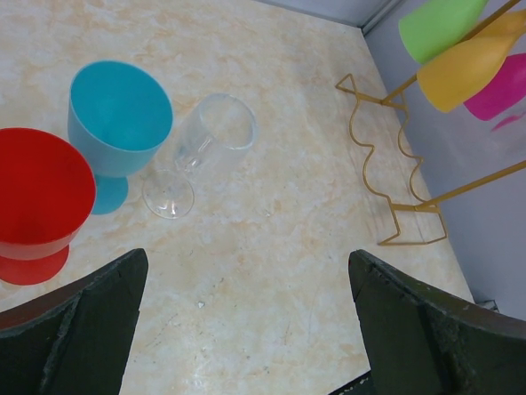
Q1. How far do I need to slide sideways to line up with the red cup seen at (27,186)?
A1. Left by 17.3 centimeters

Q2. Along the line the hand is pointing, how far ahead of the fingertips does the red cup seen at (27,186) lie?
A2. About 10.6 centimeters

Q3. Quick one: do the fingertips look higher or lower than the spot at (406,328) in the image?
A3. Higher

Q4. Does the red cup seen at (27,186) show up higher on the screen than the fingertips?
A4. Yes

